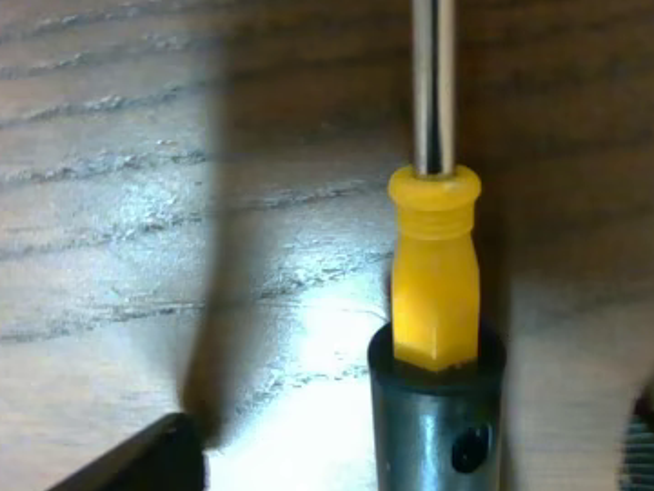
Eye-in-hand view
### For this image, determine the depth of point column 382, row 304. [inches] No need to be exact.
~3 inches

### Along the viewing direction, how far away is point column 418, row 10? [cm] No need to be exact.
~6 centimeters

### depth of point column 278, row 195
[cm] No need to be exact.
~8 centimeters

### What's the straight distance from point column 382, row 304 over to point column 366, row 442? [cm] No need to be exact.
~3 centimeters

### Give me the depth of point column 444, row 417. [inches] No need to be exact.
~3 inches

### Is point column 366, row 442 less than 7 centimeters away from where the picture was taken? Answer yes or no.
No

